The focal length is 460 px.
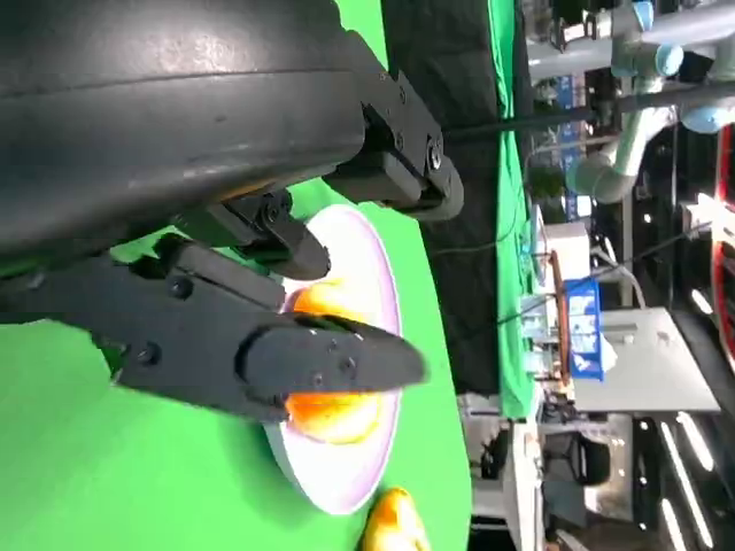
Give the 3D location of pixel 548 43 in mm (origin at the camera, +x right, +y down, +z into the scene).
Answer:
(567, -764, 1455)

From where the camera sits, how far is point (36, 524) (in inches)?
5.23

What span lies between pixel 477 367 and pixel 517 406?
124 mm

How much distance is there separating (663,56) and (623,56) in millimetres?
131

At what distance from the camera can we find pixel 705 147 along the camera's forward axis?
5.132 meters

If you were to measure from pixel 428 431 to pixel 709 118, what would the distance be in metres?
1.494

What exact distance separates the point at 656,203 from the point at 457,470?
5.944m

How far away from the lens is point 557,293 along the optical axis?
1019mm

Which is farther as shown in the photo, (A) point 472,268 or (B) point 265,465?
(A) point 472,268

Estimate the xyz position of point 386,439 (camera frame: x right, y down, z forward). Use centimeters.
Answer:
(1.0, 12.7, 35.3)

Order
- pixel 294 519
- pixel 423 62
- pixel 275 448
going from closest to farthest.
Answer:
pixel 275 448
pixel 294 519
pixel 423 62

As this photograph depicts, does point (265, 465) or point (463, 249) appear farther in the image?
point (463, 249)

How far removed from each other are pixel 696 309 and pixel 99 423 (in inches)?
271.01

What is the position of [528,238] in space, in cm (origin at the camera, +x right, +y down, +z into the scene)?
(40.5, -10.3, 118.2)

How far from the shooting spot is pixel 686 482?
463.0 cm

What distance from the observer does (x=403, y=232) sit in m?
0.513

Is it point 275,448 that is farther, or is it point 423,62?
point 423,62

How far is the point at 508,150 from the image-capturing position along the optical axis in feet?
2.866

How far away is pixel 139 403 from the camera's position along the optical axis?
17.1 centimetres

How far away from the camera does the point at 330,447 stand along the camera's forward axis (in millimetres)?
297

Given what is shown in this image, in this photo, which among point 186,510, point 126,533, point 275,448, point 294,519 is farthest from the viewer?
point 294,519

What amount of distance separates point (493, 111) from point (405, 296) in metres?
0.484

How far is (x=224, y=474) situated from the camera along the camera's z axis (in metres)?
0.209
